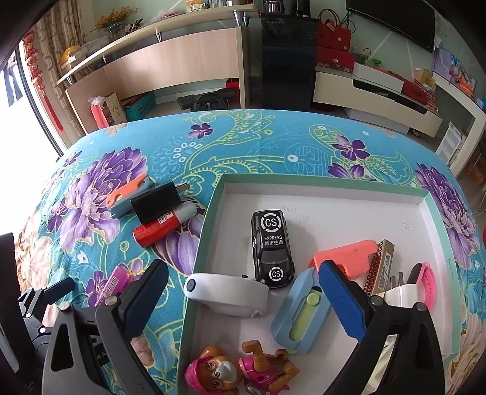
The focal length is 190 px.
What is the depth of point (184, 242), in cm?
18.8
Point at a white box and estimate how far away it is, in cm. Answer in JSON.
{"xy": [363, 71], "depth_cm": 79.2}
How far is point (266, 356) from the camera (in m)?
0.11
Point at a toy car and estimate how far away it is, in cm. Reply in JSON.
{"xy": [272, 257], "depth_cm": 14.5}
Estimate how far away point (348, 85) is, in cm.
86.6
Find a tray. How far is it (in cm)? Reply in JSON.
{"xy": [326, 211], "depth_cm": 19.1}
